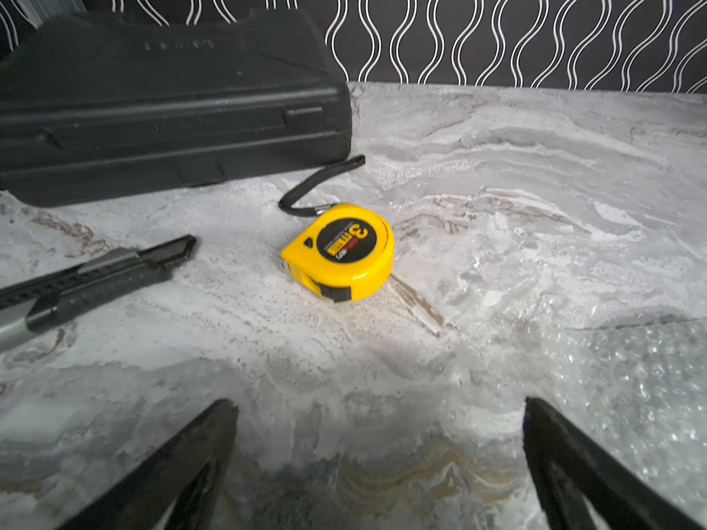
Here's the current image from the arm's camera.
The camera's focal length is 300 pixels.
What's the sideways correction so the jaws line up with the tape measure at 338,252?
Answer: left by 0.025 metres
how far forward along the tool axis is the tape measure at 338,252 relative to the finger tips
Answer: 0.087 metres
